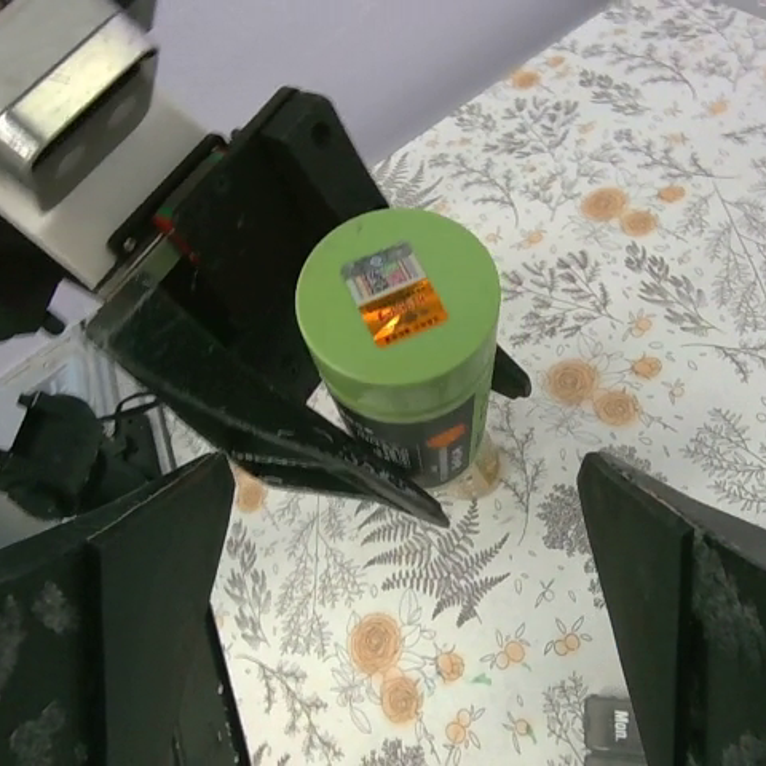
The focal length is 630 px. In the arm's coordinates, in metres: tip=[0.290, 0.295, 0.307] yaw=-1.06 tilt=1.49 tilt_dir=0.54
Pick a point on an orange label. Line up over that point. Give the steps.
Orange label: at (410, 310)
Going straight down, the gripper lands at: (586, 682)
Gap right in the image ≈ 0.012 m (as if seen from straight overhead; perspective puts the point's pixel left of the landing spot)
Gap up in the image ≈ 0.029 m
Image right, in the arm's axes = (cos(yaw), sin(yaw)) = (cos(-1.06), sin(-1.06)) = (0.489, -0.872)
Image up, in the arm's axes = (-sin(yaw), cos(yaw)) = (0.872, 0.489)
Move = gap right * image right + gap up * image up = 0.012 * (0.489, -0.872) + 0.029 * (0.872, 0.489) = (0.031, 0.004) m
Goal = tip + move = (0.290, 0.295) + (0.031, 0.004) = (0.321, 0.299) m
Length of the move = sqrt(0.031^2 + 0.004^2) = 0.031 m
Lined up to begin with (within 0.02 m)? 0.031 >= 0.02, so no
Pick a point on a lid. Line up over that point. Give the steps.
Lid: at (422, 275)
Going straight down, the gripper lands at: (586, 682)
Gap right in the image ≈ 0.015 m (as if seen from straight overhead; perspective puts the point's pixel left of the landing spot)
Gap up in the image ≈ 0.037 m
Image right, in the arm's axes = (cos(yaw), sin(yaw)) = (cos(-1.06), sin(-1.06)) = (0.489, -0.872)
Image up, in the arm's axes = (-sin(yaw), cos(yaw)) = (0.872, 0.489)
Move = gap right * image right + gap up * image up = 0.015 * (0.489, -0.872) + 0.037 * (0.872, 0.489) = (0.040, 0.005) m
Goal = tip + move = (0.290, 0.295) + (0.040, 0.005) = (0.330, 0.300) m
Length of the move = sqrt(0.040^2 + 0.005^2) = 0.040 m
Lined up to begin with (within 0.02 m)? 0.040 >= 0.02, so no
